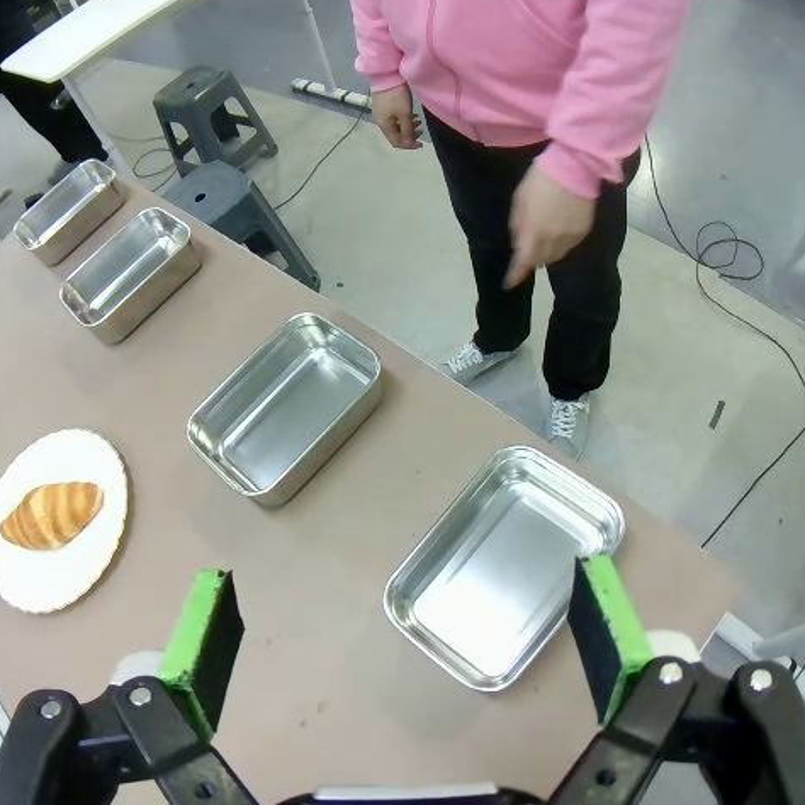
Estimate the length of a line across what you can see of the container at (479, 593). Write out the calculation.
Actual size ≈ 19.0 cm
Opposite edges: (429, 657), (578, 478)
Apparent size = √((578 - 429)² + (657 - 478)²) = 233 px
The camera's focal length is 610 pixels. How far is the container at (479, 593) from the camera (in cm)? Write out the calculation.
Distance from the camera = focal length × actual size / apparent size = 610 × 19.0 / 233 = 49.7 cm
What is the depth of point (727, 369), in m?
1.48
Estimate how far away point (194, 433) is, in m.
0.59
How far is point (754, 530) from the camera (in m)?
1.27
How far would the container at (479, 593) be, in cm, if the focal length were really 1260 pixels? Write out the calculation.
Distance from the camera = focal length × actual size / apparent size = 1260 × 19.0 / 233 = 102.7 cm
